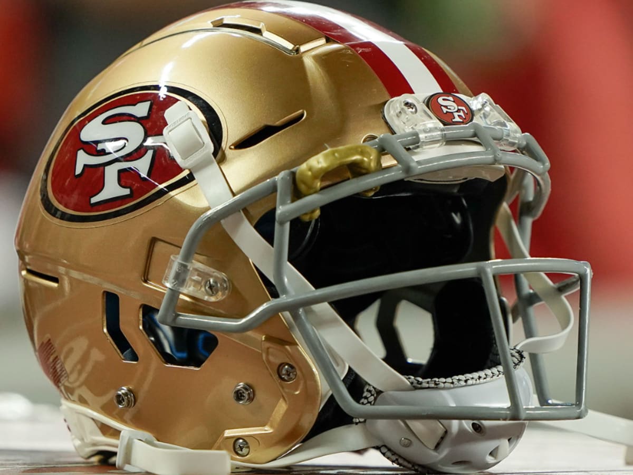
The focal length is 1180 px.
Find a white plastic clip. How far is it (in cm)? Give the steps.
Position in the image: (186, 136)
Edges: (173, 104), (199, 163)
Size in pixels = √((199 - 173)² + (163 - 104)²) = 64 px
Actual size ≈ 3.5 cm
Distance from the camera = focal length × actual size / size in pixels = 1180 × 3.5 / 64 = 64.5 cm
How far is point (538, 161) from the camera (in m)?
0.68
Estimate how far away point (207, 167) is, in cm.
64.1
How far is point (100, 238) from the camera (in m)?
0.67
